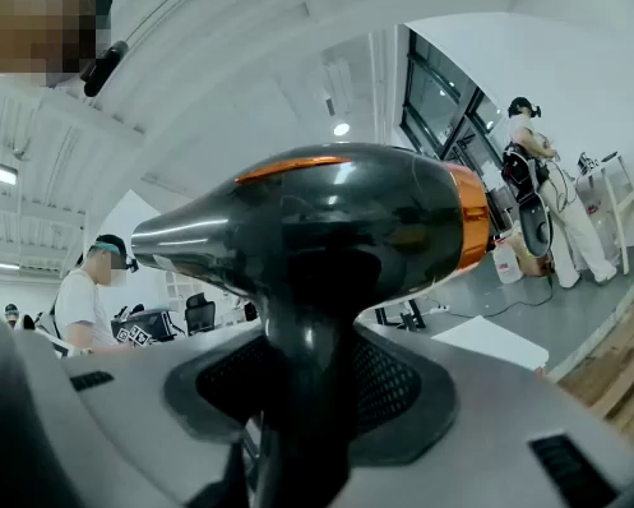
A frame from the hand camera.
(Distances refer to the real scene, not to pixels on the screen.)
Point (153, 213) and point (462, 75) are 22ft apart.
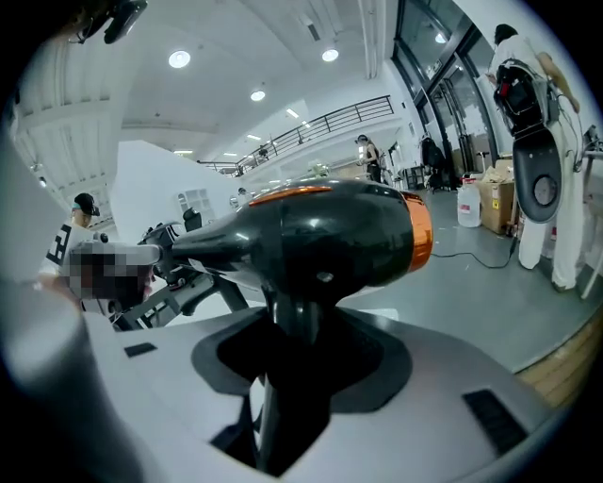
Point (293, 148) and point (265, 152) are 5ft apart.
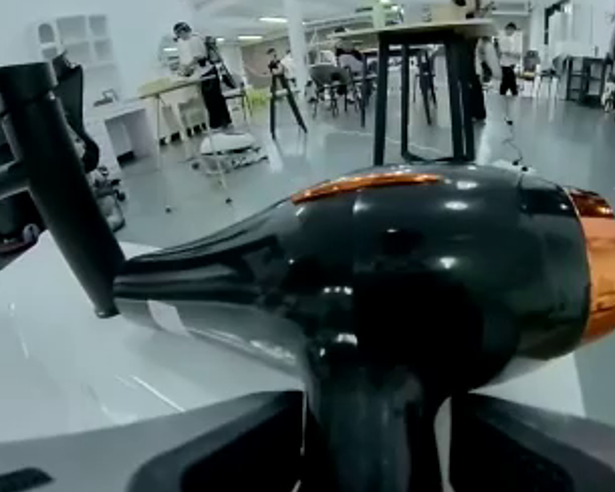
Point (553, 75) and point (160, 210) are 19ft apart.
